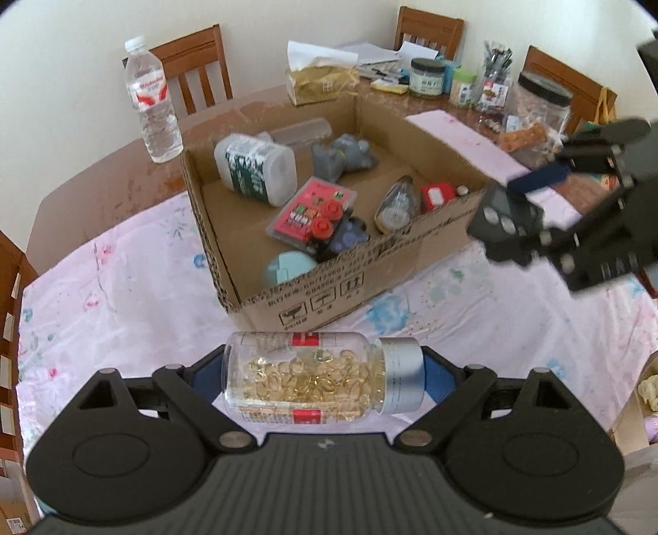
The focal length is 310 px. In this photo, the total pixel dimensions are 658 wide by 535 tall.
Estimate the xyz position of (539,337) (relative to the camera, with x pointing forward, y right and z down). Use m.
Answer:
(0.230, 0.199, 0.056)

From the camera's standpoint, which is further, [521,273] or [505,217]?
[521,273]

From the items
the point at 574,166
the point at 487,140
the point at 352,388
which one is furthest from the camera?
the point at 487,140

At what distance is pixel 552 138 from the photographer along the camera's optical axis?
1.093 ft

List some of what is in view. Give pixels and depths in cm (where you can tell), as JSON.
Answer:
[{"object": "grey toy", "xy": [343, 154], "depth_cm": 31.8}, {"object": "water bottle", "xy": [151, 98]}, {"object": "white jar", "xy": [257, 168], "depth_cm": 27.9}, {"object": "pink packet", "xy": [312, 208]}, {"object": "silver cap", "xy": [401, 375], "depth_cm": 11.7}, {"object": "open cardboard box", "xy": [329, 283], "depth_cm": 20.5}]

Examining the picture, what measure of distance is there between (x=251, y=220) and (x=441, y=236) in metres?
0.188

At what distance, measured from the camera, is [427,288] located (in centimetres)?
26.8

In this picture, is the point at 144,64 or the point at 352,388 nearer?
the point at 352,388

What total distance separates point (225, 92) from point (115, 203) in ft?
2.939

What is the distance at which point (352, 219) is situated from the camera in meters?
0.262

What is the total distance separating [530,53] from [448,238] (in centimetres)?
109.2

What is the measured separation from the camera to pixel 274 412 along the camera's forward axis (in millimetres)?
110

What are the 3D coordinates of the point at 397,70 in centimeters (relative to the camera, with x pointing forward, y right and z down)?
(59.0, 17.0, -48.6)

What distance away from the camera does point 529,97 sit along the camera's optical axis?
310 millimetres

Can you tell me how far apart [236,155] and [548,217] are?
1.266 ft

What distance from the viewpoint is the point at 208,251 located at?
20.5cm

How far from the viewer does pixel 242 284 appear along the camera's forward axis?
26.1cm

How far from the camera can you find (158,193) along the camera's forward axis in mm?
380
